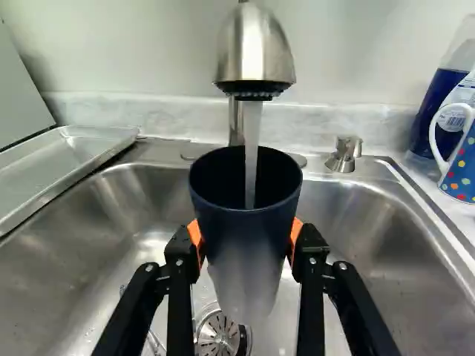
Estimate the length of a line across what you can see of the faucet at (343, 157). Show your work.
Actual span ≈ 6.7 cm
Endpoints: (337, 171), (354, 136)
Span in the image = √((354 − 337)² + (171 − 136)²) = 39 px
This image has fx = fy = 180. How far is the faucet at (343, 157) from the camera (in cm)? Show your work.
Depth = focal length × actual span ÷ span in the image = 180 × 6.7 ÷ 39 = 30.9 cm
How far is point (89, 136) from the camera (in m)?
0.437
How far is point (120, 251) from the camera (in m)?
0.379
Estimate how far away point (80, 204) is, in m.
0.293
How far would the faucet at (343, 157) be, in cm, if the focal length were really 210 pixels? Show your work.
Depth = focal length × actual span ÷ span in the image = 210 × 6.7 ÷ 39 = 36.1 cm
